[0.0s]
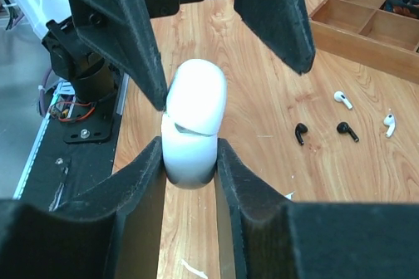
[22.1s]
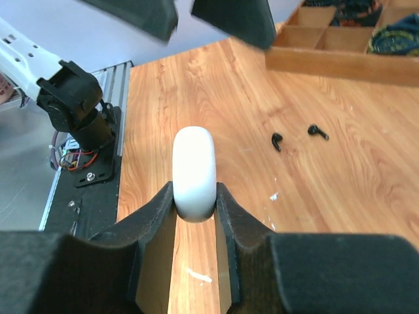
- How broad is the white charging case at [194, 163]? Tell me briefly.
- About 0.02 m.
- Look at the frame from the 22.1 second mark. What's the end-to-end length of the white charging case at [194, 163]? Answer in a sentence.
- That's around 0.05 m.
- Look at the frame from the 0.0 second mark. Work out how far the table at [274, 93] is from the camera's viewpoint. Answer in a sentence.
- The depth is 0.50 m.
